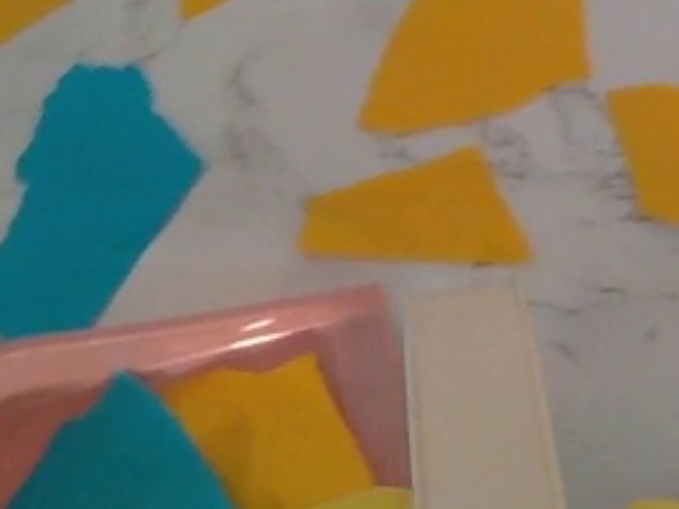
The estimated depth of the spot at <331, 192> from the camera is 307 millimeters.
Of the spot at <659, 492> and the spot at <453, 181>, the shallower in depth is the spot at <659, 492>.
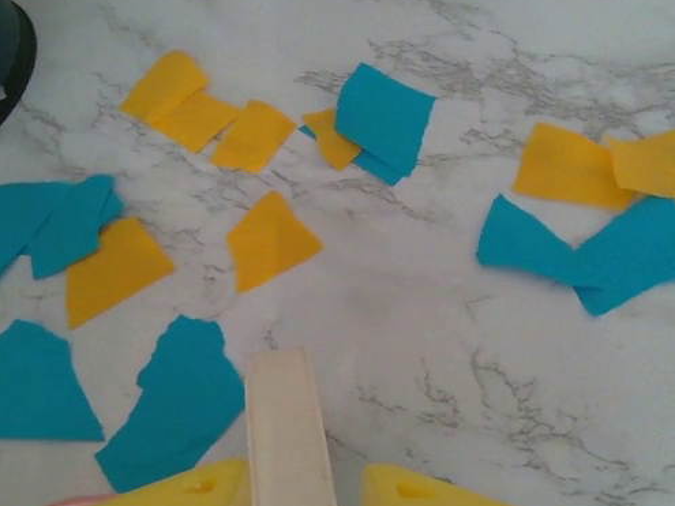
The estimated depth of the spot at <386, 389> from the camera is 253 millimeters.
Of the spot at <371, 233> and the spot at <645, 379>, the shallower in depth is the spot at <645, 379>.
